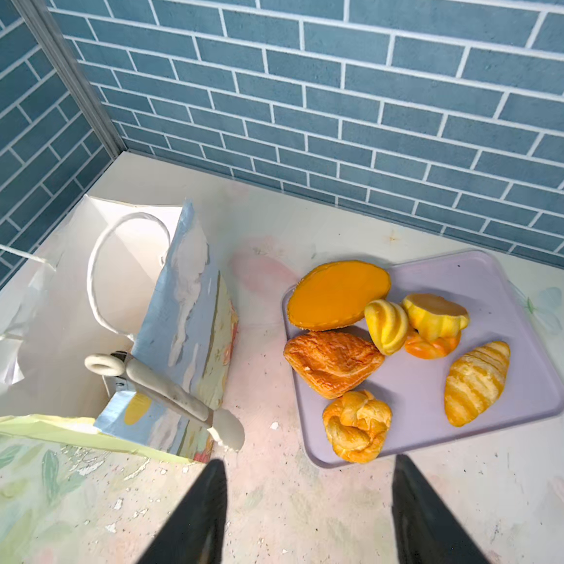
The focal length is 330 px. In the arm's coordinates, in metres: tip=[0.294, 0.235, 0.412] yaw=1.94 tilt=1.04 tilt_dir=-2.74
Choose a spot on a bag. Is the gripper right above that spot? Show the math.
Bag: at (182, 292)
Where the gripper would land: (318, 503)
Error right in the image ≈ -0.118 m
Error up in the image ≈ 0.153 m
Image right, in the arm's axes = (cos(yaw), sin(yaw)) = (cos(1.94), sin(1.94)) = (-0.361, 0.933)
Image up, in the arm's axes = (-sin(yaw), cos(yaw)) = (-0.933, -0.361)
Move = error right × image right + error up × image up = -0.118 × (-0.361, 0.933) + 0.153 × (-0.933, -0.361) = (-0.100, -0.165) m
New position = tip + move = (0.294, 0.235) + (-0.100, -0.165) = (0.194, 0.070) m
Distance to move = √((-0.100)² + (-0.165)²) = 0.193 m
Lined up (within 0.02 m)? 0.193 ≥ 0.02, so no
